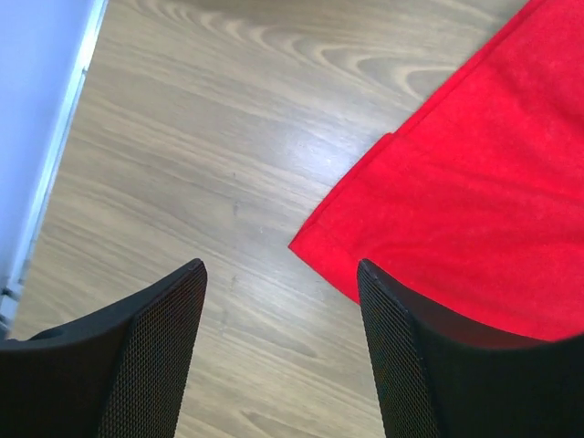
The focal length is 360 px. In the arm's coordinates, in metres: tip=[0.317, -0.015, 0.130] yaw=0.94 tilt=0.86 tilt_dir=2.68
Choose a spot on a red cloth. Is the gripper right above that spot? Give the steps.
Red cloth: pixel (463, 203)
Going straight down, the gripper lands at: (318, 244)
Offset right in the picture ≈ 0.099 m
Offset up in the picture ≈ 0.029 m
Picture right, in the arm's axes = (cos(yaw), sin(yaw)) = (cos(0.94), sin(0.94)) = (0.590, 0.808)
Picture up, in the arm's axes = (-sin(yaw), cos(yaw)) = (-0.808, 0.590)
Move = offset right × picture right + offset up × picture up = 0.099 × (0.590, 0.808) + 0.029 × (-0.808, 0.590) = (0.035, 0.097) m
Target = tip + move = (0.317, -0.015) + (0.035, 0.097) = (0.352, 0.082) m
Length of the move = √(0.035² + 0.097²) = 0.103 m
Lined up (within 0.02 m)? 0.103 ≥ 0.02, so no
